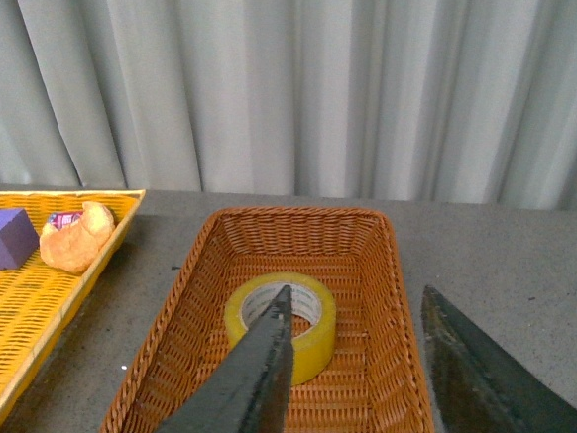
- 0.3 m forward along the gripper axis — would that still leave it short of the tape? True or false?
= False
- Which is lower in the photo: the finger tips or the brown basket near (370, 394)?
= The brown basket near (370, 394)
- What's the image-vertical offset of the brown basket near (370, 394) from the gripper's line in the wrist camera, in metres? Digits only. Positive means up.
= -0.266
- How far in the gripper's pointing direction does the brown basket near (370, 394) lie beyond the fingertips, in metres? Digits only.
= 0.154
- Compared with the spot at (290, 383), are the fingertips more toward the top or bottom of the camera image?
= Top
